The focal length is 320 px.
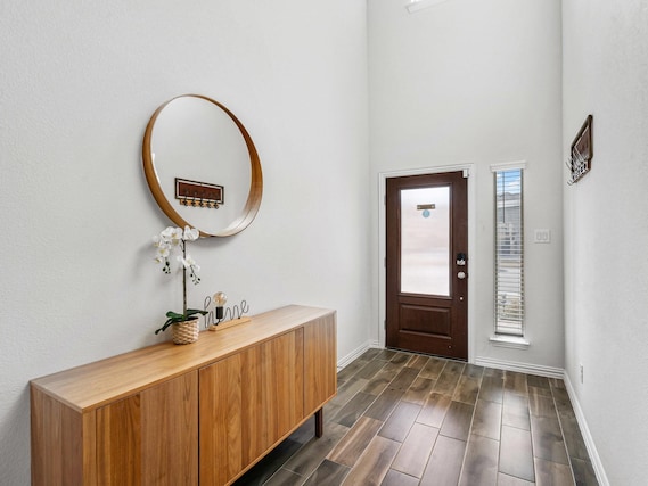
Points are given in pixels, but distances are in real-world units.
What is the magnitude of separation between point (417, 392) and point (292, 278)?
1.49m

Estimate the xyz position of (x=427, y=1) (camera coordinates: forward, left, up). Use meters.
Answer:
(3.52, -1.15, 2.67)

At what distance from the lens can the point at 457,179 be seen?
346 cm

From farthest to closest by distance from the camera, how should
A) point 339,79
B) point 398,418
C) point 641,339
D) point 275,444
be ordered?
point 339,79
point 398,418
point 275,444
point 641,339

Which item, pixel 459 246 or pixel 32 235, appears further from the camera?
pixel 459 246

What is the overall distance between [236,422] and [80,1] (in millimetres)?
2008

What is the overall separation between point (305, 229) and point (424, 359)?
2032 millimetres

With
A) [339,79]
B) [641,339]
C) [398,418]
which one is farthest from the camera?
[339,79]

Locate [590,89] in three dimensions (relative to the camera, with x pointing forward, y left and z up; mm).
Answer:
(1863, -1573, 907)

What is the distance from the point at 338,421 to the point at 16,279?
2.07m

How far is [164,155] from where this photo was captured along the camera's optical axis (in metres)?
1.67

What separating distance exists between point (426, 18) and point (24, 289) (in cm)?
426

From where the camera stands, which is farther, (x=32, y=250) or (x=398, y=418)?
(x=398, y=418)

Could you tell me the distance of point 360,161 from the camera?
3.77 m

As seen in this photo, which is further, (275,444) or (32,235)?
(275,444)

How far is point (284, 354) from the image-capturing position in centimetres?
185

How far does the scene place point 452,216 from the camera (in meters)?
3.48

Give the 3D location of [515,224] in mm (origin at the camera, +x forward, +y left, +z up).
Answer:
(3218, -1946, 185)

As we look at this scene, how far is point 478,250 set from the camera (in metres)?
3.36

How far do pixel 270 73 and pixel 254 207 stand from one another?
3.48 feet

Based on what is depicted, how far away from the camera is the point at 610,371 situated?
59.6 inches

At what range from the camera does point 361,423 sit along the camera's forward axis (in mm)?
2319

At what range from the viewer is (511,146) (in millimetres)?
3219
